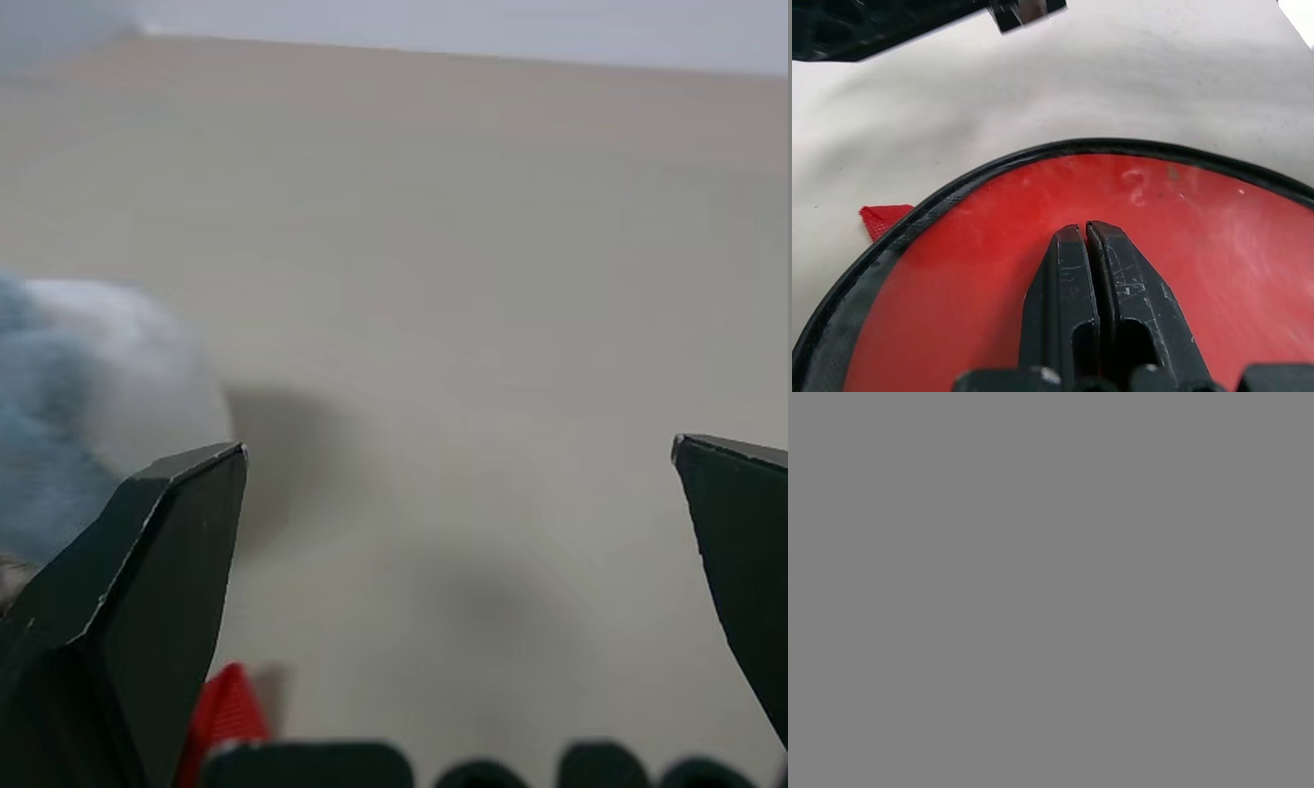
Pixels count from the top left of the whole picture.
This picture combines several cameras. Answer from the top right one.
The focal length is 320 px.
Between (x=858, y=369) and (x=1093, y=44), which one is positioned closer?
(x=858, y=369)

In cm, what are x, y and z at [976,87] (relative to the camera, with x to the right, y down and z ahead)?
(-4.4, -6.3, 18.4)

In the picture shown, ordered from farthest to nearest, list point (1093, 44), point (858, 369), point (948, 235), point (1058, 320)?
1. point (1093, 44)
2. point (948, 235)
3. point (858, 369)
4. point (1058, 320)

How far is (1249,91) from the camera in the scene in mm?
179

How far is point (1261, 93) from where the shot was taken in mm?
177

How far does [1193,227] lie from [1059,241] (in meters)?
0.055

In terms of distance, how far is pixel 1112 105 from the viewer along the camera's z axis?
17.6 centimetres

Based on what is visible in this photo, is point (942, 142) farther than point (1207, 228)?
Yes

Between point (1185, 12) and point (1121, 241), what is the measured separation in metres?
0.229

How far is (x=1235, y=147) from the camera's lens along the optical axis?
6.10 inches

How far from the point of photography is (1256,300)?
9.6 centimetres

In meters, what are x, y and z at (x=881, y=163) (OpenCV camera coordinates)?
(-0.079, -0.016, 0.148)

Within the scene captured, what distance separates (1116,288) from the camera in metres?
0.067

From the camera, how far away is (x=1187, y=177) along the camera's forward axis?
0.419 feet

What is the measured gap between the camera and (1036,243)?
10.9 centimetres

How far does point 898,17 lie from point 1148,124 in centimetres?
12.1

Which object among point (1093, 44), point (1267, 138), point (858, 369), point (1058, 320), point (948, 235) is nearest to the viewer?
point (1058, 320)

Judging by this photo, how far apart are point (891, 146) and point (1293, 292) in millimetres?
170

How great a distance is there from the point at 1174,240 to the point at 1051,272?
0.055m

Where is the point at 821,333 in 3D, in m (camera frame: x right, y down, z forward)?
(-0.066, 0.038, 0.090)

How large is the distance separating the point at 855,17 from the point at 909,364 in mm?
96

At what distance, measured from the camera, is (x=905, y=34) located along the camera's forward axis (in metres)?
0.096

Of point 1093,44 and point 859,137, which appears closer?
point 859,137
